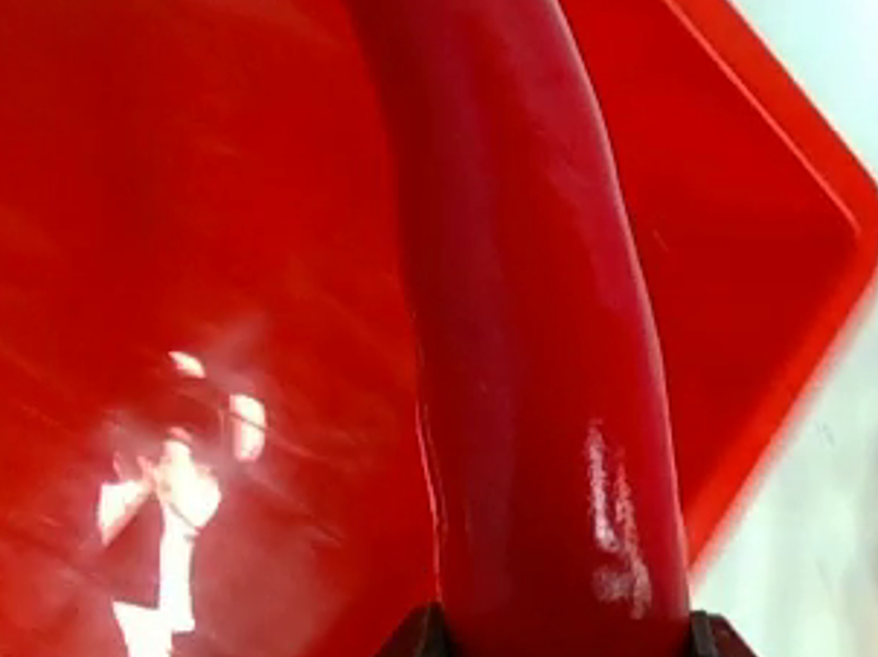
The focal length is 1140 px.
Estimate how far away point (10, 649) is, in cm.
26.8
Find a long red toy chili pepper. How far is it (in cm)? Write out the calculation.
Location: (533, 364)
Endpoints: (419, 346), (645, 291)
Size in the image = √((645 - 419)² + (346 - 291)²) = 233 px
Real size ≈ 2.6 cm
Depth = focal length × real size / size in the image = 1140 × 2.6 / 233 = 12.7 cm
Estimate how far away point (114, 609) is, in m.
0.278
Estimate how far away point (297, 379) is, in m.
0.293
